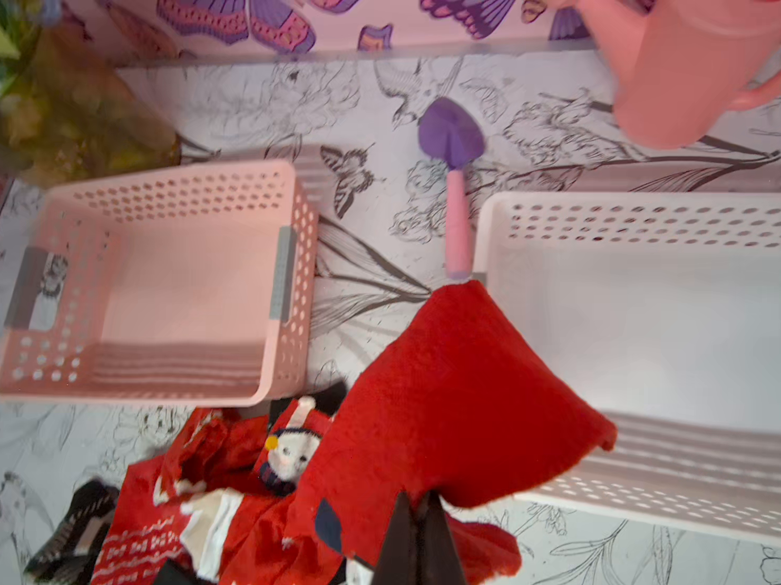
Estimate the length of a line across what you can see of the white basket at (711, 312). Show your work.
Physical span ~ 20.8 cm
Edge pixels: (701, 531), (704, 194)
Span in pixels = sqrt((704 - 701)**2 + (531 - 194)**2) = 337 px
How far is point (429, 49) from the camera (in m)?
0.448
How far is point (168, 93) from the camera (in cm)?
50.3
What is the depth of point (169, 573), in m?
0.285
